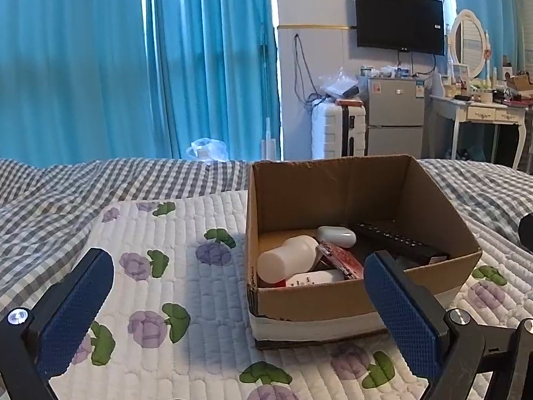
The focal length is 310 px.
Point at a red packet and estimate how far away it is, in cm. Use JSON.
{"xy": [341, 258], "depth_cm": 29.4}
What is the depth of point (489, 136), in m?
1.806
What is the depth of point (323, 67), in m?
1.983
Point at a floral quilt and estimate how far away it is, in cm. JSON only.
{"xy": [160, 321], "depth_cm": 26.7}
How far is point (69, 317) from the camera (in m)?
0.068
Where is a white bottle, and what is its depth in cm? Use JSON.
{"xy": [287, 257], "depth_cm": 27.7}
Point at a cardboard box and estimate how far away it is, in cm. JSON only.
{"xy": [314, 302], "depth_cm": 20.9}
